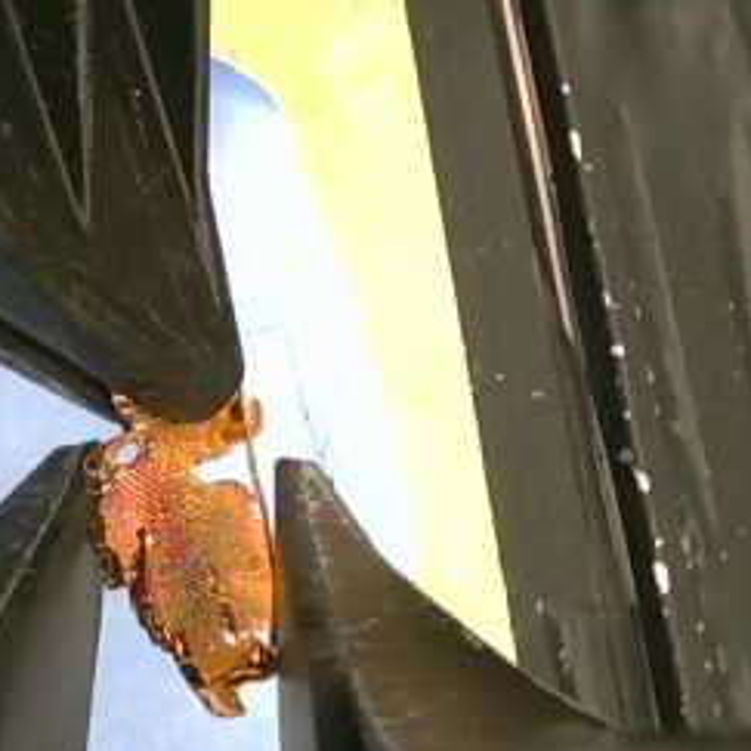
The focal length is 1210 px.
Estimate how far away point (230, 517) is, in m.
0.143
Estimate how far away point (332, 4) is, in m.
0.317
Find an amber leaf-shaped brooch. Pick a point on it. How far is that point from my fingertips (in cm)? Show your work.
Where the fingertips would meet: at (187, 480), depth ≈ 14.8 cm
Amber leaf-shaped brooch: at (190, 567), depth ≈ 13.8 cm
Ahead = object depth − fingertip depth = 13.8 − 14.8 = -1.0 cm
Right of the fingertips ≈ 0.1 cm
Down from the fingertips ≈ 0.8 cm
Straight-line distance = √(ahead² + right² + down²) = √((-1.0)² + 0.1² + 0.8²) = 1.3 cm
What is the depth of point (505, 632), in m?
0.284
